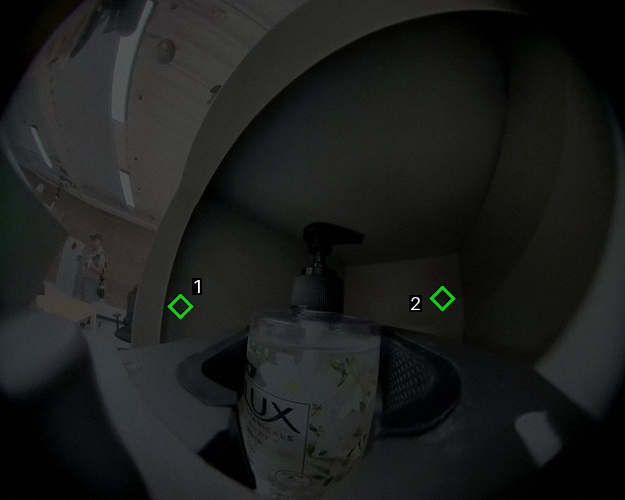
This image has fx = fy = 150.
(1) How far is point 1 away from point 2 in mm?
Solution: 411 mm
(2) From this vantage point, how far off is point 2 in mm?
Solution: 236 mm
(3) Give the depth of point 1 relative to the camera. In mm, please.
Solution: 103 mm
